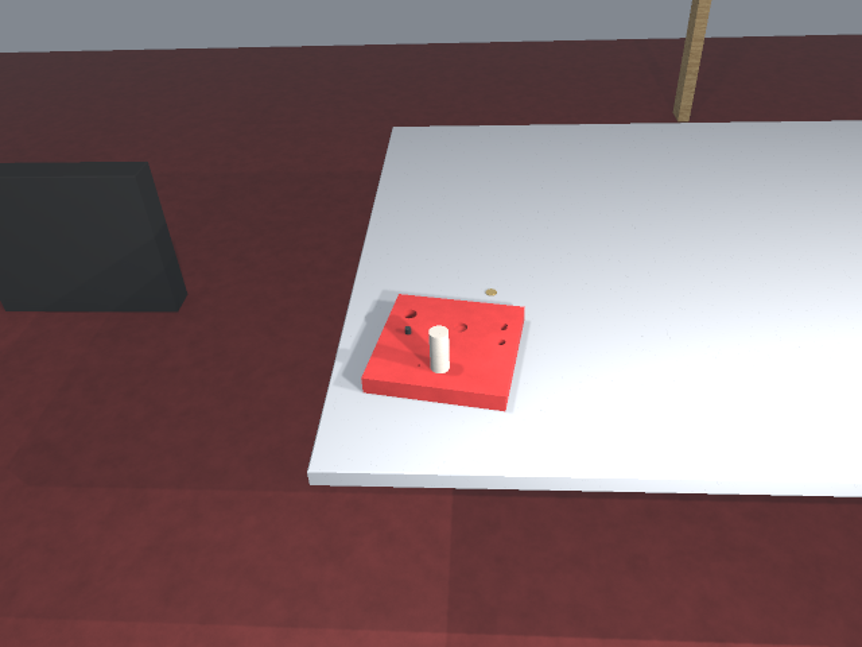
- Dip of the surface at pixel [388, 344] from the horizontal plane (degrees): 0
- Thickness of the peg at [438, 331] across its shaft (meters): 0.028
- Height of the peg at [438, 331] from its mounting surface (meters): 0.066
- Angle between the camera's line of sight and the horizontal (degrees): 38
